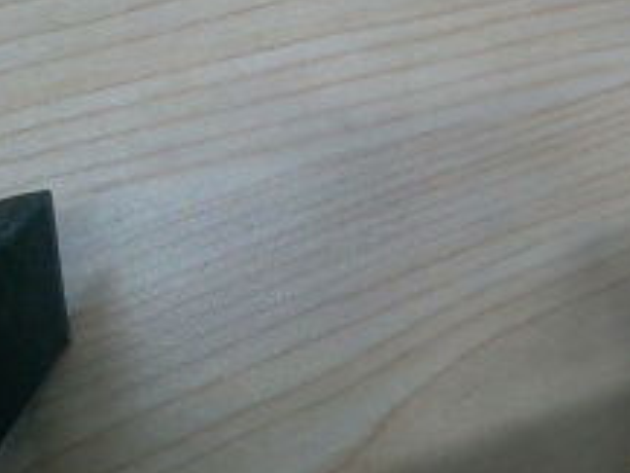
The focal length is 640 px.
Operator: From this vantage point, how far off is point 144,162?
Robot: 111mm.
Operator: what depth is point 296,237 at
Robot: 106mm.
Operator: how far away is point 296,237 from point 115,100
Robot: 43mm.
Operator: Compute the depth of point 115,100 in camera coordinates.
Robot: 115mm.
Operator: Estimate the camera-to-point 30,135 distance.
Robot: 112mm.
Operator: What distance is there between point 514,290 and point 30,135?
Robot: 88mm.
